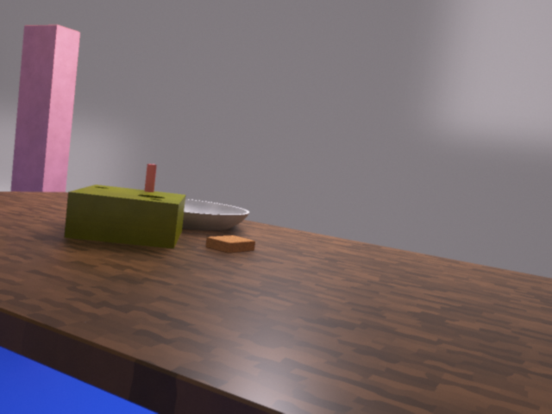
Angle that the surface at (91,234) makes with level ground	90 degrees
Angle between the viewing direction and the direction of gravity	85 degrees
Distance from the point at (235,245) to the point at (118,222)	6 inches
